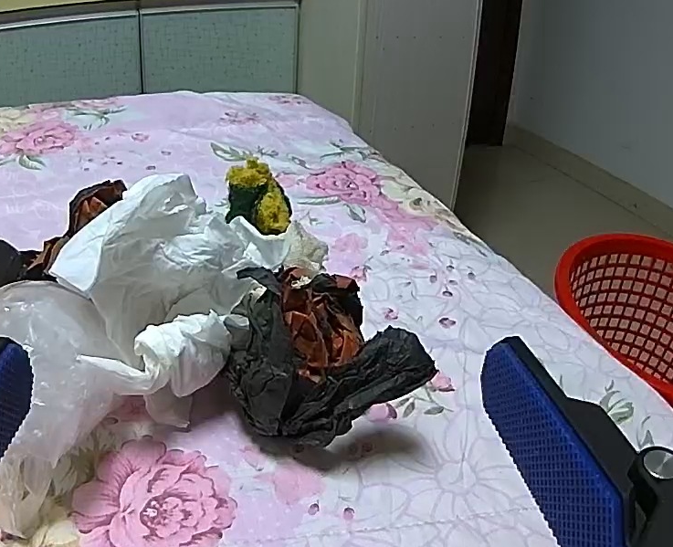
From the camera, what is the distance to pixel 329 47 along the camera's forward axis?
1.15 m

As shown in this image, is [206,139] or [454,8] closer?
[206,139]

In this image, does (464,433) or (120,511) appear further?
(464,433)

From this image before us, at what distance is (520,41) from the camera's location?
235.9 centimetres

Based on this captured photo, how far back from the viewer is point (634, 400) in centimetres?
26.3

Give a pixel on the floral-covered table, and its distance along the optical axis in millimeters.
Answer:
[161,541], 181 millimeters

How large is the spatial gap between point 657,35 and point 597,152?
580mm

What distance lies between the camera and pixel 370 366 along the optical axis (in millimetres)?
206

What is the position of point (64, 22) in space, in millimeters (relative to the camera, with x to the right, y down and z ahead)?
(-556, -512, 980)

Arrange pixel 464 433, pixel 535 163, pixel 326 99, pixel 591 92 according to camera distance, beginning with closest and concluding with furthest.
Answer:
pixel 464 433
pixel 326 99
pixel 591 92
pixel 535 163

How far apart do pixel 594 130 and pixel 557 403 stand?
2.40 m

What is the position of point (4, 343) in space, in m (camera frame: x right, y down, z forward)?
(-0.065, 0.016, 0.098)

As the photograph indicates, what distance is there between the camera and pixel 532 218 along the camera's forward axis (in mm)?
1946

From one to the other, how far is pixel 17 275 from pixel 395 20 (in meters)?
0.98

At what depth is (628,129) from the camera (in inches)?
78.65

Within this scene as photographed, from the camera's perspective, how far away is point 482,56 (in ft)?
7.54

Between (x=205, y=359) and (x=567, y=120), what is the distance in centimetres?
242.1

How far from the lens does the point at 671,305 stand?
0.45 meters
